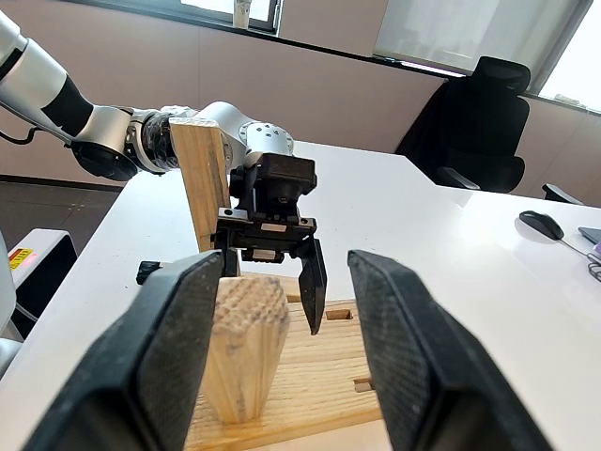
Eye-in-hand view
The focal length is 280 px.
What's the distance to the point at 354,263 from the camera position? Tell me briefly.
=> About 3.9 in from the camera.
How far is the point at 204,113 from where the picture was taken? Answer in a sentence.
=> The camera is 11.4 in from the point at 204,113.
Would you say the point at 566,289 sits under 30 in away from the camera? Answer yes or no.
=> Yes.
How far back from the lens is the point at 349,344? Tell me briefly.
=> About 11.6 in from the camera.
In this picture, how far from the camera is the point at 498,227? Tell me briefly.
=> 22.6 in or so.
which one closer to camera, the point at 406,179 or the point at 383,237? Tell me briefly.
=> The point at 383,237.
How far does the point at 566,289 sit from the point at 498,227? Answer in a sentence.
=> I get 6.4 in.
